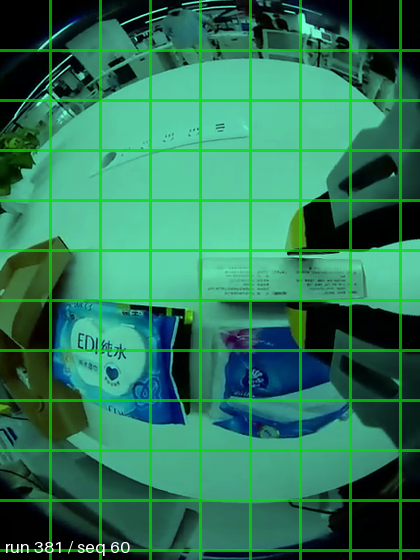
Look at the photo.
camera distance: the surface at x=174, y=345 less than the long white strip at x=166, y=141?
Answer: Yes
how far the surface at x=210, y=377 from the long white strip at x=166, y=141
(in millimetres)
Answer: 332 mm
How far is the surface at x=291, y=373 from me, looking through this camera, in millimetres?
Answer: 101 mm
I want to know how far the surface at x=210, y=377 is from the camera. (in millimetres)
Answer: 166 mm
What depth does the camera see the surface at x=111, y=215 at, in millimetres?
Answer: 227 mm
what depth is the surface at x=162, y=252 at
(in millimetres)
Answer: 197 mm
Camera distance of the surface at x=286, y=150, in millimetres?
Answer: 184 mm
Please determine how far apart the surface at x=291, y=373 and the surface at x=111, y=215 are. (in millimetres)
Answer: 276 mm
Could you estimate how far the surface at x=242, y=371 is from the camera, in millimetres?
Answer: 114 mm
